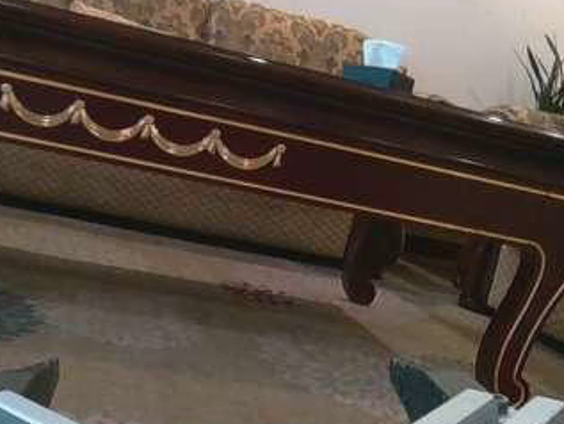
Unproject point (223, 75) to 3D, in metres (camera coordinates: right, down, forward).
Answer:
(-0.094, -0.213, 1.088)

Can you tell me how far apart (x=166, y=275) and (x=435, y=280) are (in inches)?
53.73

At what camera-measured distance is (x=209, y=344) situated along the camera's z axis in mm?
1291

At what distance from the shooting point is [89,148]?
105.3 cm

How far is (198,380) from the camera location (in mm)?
1088

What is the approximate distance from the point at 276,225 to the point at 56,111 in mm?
1427

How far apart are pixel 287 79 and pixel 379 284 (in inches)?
55.74

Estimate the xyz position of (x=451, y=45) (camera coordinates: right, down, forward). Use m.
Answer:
(0.806, -0.808, 3.510)

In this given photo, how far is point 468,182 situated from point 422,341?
606 millimetres

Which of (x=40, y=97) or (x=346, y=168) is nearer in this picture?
(x=40, y=97)

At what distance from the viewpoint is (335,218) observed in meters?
2.45

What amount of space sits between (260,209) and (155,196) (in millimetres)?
357

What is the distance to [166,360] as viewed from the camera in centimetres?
114.4

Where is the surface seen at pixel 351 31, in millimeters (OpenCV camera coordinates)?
(289, -781, 3072)

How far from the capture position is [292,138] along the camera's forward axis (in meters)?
1.15

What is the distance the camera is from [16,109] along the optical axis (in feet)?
3.34

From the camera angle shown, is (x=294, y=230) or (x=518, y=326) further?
(x=294, y=230)

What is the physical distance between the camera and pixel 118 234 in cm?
216.6

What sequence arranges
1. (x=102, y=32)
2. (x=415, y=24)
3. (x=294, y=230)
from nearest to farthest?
(x=102, y=32) < (x=294, y=230) < (x=415, y=24)

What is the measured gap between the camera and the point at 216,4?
9.611 ft

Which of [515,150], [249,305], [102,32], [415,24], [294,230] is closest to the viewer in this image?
[102,32]

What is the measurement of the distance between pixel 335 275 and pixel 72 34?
1.56 meters

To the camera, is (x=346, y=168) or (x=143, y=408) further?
(x=346, y=168)
